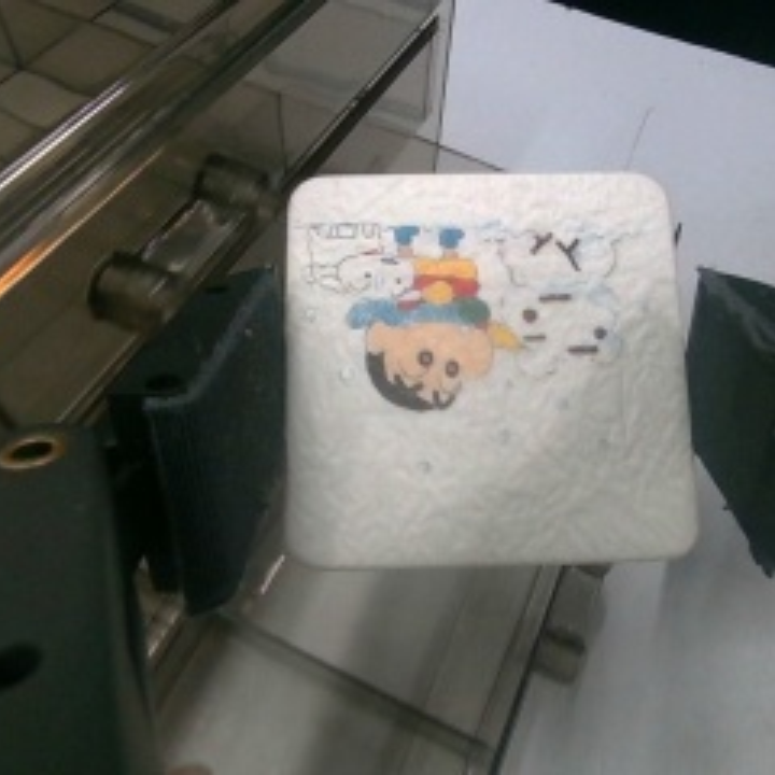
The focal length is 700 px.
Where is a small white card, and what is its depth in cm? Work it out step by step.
Position in the image: (489, 424)
Edge pixels: (289, 371), (682, 371)
Span in the image = 682 - 289 = 393 px
Real span ≈ 5.3 cm
Depth = focal length · real span / span in the image = 700 · 5.3 / 393 = 9.4 cm
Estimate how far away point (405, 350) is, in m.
0.095
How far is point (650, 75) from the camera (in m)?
0.301
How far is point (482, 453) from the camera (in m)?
0.093
